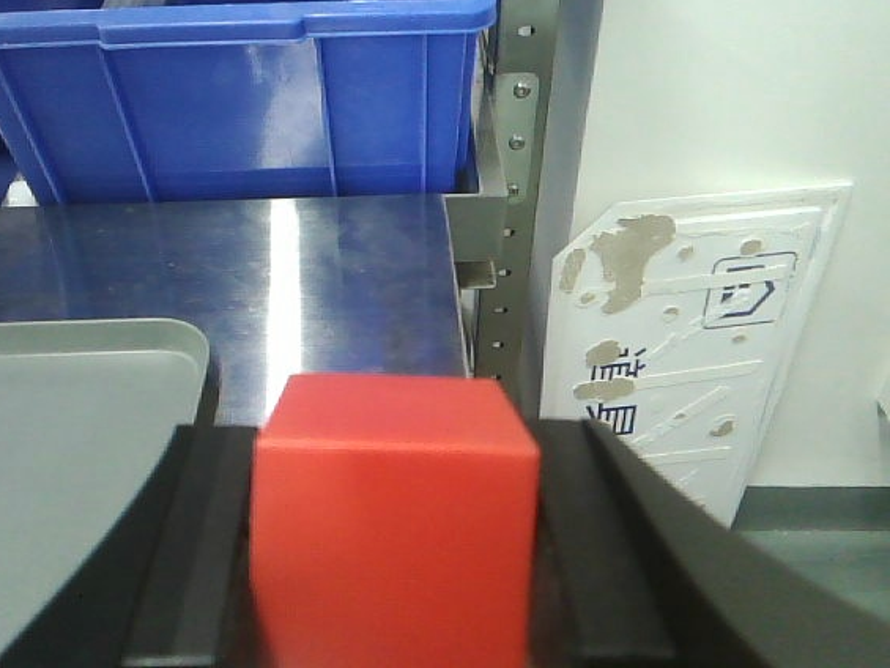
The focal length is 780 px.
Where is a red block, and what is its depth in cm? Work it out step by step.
Location: (391, 538)
Endpoints: (252, 521), (534, 521)
Apparent span = 534 − 252 = 282 px
Actual span ≈ 3.2 cm
Depth = focal length × actual span / apparent span = 780 × 3.2 / 282 = 8.9 cm
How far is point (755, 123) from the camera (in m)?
0.790
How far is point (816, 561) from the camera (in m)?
1.236
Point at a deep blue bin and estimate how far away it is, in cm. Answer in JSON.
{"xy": [307, 65], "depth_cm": 49.4}
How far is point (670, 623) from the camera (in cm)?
7.6
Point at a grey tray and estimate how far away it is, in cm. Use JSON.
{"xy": [27, 430], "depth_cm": 39.5}
